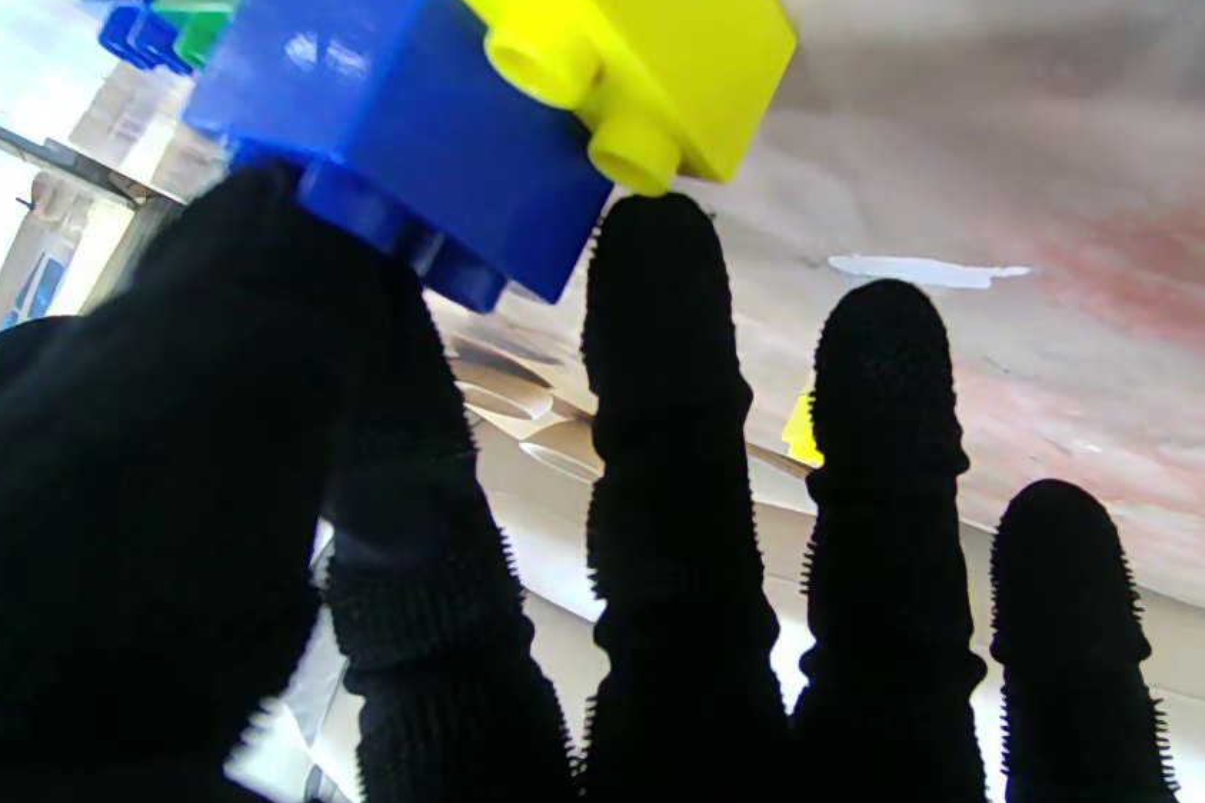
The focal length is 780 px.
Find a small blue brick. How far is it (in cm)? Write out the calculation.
Location: (353, 86)
Edges: (347, 229), (481, 21)
Apparent size = sqrt((481 - 347)^2 + (229 - 21)^2) = 247 px
Real size: about 2.5 cm
Depth = focal length * real size / apparent size = 780 * 2.5 / 247 = 7.9 cm
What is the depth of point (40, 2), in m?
0.215
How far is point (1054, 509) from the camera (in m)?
0.126
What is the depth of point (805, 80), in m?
0.097
